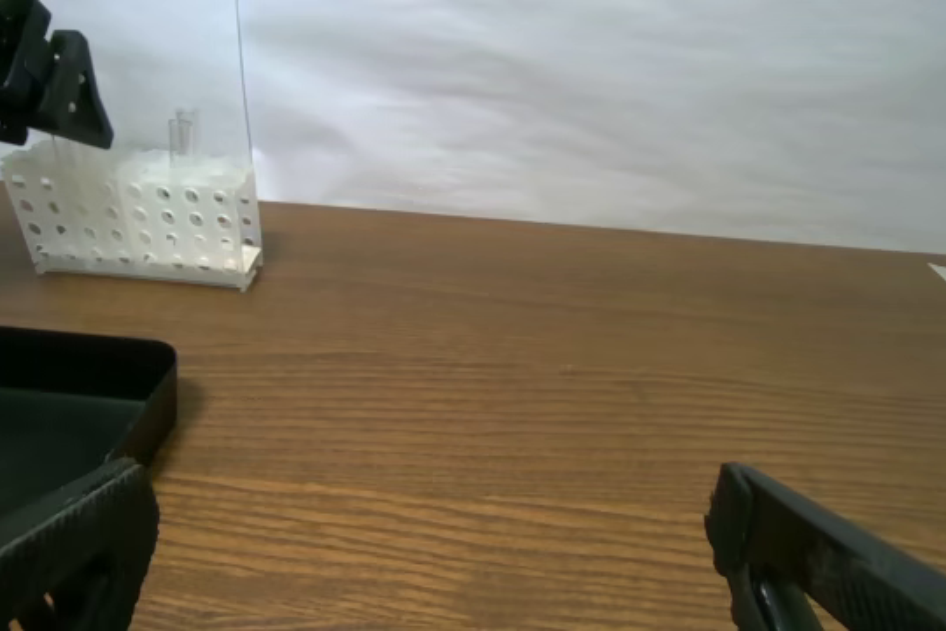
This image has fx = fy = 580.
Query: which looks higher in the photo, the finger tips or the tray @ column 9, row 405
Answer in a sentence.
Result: The tray @ column 9, row 405 is higher in the photo.
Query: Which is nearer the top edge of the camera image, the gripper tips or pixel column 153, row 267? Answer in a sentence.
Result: Pixel column 153, row 267 is nearer the top of the camera image than the gripper tips.
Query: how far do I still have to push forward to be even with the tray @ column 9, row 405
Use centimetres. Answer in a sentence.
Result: Depth-wise, along the approach, the tray @ column 9, row 405 lies in front of the fingers by 19.7 cm.
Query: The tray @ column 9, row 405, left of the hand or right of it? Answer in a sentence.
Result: The tray @ column 9, row 405 is positioned to the gripper's left.
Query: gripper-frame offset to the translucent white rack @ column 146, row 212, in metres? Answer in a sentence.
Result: Go 0.225 m to the left, 0.061 m down and 0.349 m forward.
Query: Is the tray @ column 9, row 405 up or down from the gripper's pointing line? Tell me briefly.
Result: Go down.
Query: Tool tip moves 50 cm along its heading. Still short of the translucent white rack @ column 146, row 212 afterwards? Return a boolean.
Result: False
